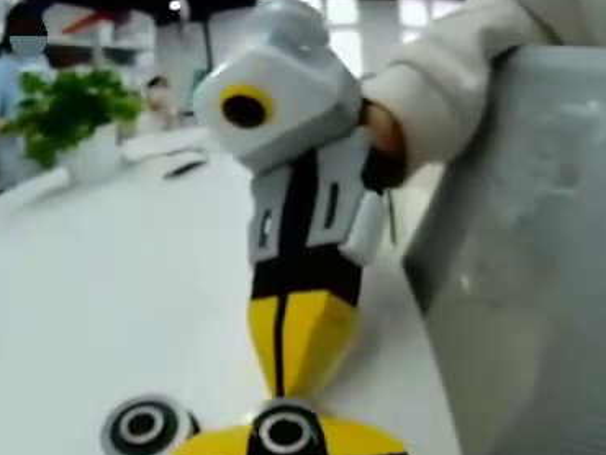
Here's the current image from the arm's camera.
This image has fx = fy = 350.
At what distance from the camera does pixel (554, 390) appear? Round it.
12cm

Measure the straight-line distance from pixel (501, 333) to pixel (243, 316). Round it.
16cm

Compute the depth of pixel (243, 316) in camera coordinates. Round it.
22cm

Quick one: depth of pixel (318, 223)? Round it.
16cm

depth of pixel (221, 49) relative to pixel (501, 333), how much more
Round it.
449cm

Compute the depth of pixel (138, 447) in camera coordinates. Round it.
10cm

